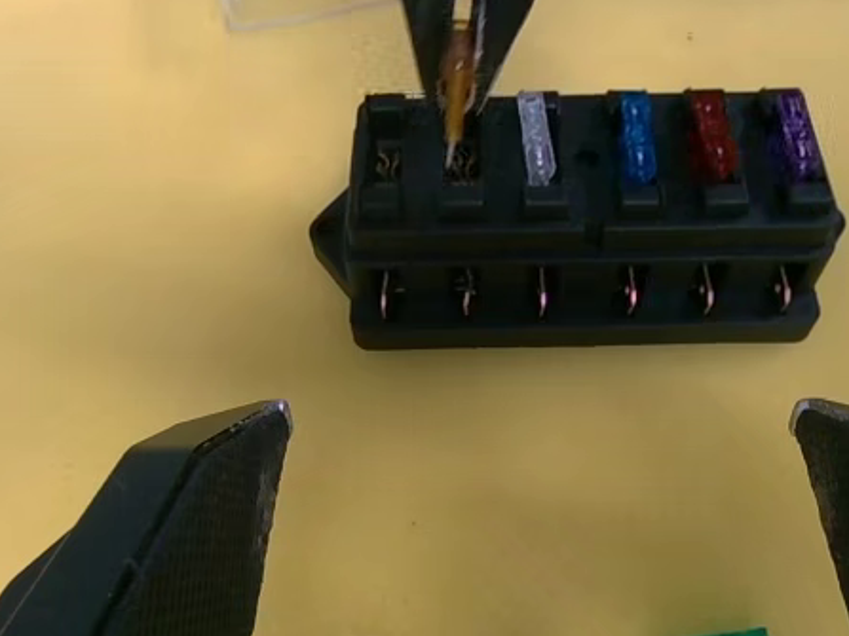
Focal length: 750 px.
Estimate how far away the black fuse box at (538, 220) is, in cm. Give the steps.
Real size ≈ 10.9 cm
Edges: (314, 223), (842, 216)
Size in the image = √((842 - 314)² + (223 - 216)²) = 528 px
Depth = focal length × real size / size in the image = 750 × 10.9 / 528 = 15.5 cm
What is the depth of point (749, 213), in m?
0.139
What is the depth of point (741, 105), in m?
0.153
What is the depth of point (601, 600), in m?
0.134
